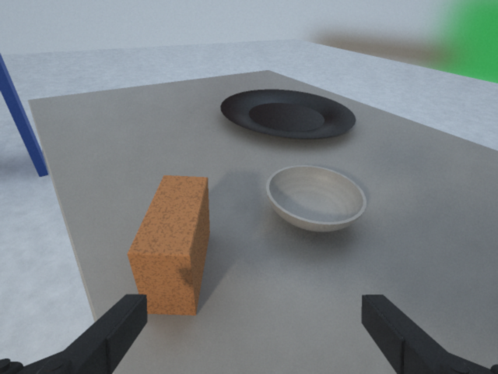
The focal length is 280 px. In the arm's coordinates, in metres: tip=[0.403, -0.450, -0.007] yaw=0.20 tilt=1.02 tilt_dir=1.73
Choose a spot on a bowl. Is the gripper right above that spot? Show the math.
Bowl: at (315, 198)
Spot straight below the gripper: (246, 372)
Gap right in the picture ~ 0.073 m
Gap up in the picture ~ 0.169 m
Picture right, in the arm's axes = (cos(yaw), sin(yaw)) = (cos(0.20), sin(0.20)) = (0.980, 0.199)
Picture up, in the arm's axes = (-sin(yaw), cos(yaw)) = (-0.199, 0.980)
Move = gap right * picture right + gap up * picture up = 0.073 * (0.980, 0.199) + 0.169 * (-0.199, 0.980) = (0.038, 0.180) m
New position = tip + move = (0.403, -0.450) + (0.038, 0.180) = (0.441, -0.270) m
Distance to move = sqrt(0.038**2 + 0.180**2) = 0.184 m
Lined up (within 0.02 m)? 0.184 >= 0.02, so no
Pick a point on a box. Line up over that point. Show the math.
Box: at (173, 246)
Spot straight below the gripper: (246, 372)
Gap right in the picture ~ -0.045 m
Gap up in the picture ~ 0.040 m
Picture right, in the arm's axes = (cos(yaw), sin(yaw)) = (cos(0.20), sin(0.20)) = (0.980, 0.199)
Picture up, in the arm's axes = (-sin(yaw), cos(yaw)) = (-0.199, 0.980)
Move = gap right * picture right + gap up * picture up = -0.045 * (0.980, 0.199) + 0.040 * (-0.199, 0.980) = (-0.052, 0.030) m
New position = tip + move = (0.403, -0.450) + (-0.052, 0.030) = (0.351, -0.420) m
Distance to move = sqrt((-0.052)**2 + 0.030**2) = 0.060 m
Lined up before moving (within 0.02 m)? 0.060 >= 0.02, so no
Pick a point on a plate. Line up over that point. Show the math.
Plate: at (288, 114)
Spot straight below the gripper: (246, 372)
Gap right in the picture ~ 0.071 m
Gap up in the picture ~ 0.418 m
Picture right, in the arm's axes = (cos(yaw), sin(yaw)) = (cos(0.20), sin(0.20)) = (0.980, 0.199)
Picture up, in the arm's axes = (-sin(yaw), cos(yaw)) = (-0.199, 0.980)
Move = gap right * picture right + gap up * picture up = 0.071 * (0.980, 0.199) + 0.418 * (-0.199, 0.980) = (-0.014, 0.424) m
New position = tip + move = (0.403, -0.450) + (-0.014, 0.424) = (0.389, -0.026) m
Distance to move = sqrt((-0.014)**2 + 0.424**2) = 0.424 m
Lined up before moving (within 0.02 m)? 0.424 >= 0.02, so no
